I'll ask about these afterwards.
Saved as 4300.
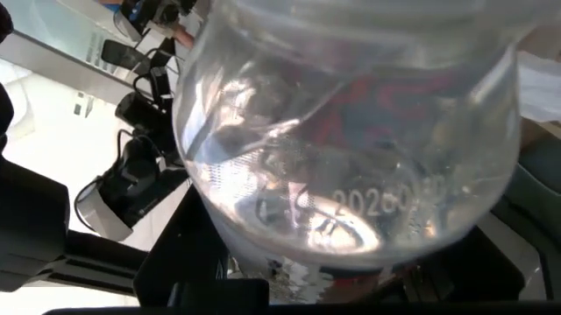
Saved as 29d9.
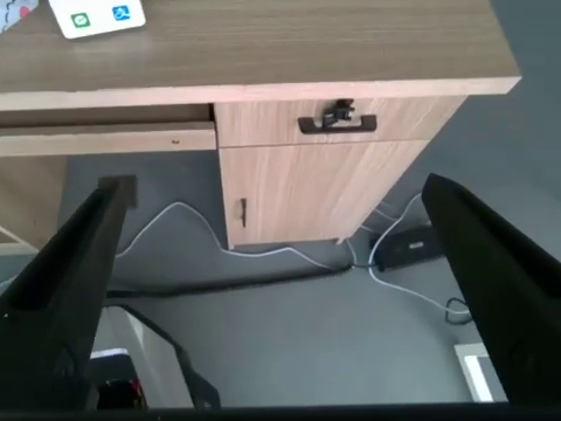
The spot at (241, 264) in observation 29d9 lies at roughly 1062 millimetres from the camera.
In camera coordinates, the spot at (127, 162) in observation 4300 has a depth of 480 millimetres.
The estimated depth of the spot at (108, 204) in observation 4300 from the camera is 500 millimetres.
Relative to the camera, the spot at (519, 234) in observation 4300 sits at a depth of 930 millimetres.
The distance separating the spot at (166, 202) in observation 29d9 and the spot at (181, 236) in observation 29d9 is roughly 122 millimetres.
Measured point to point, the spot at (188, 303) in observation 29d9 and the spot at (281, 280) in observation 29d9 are 262 millimetres apart.
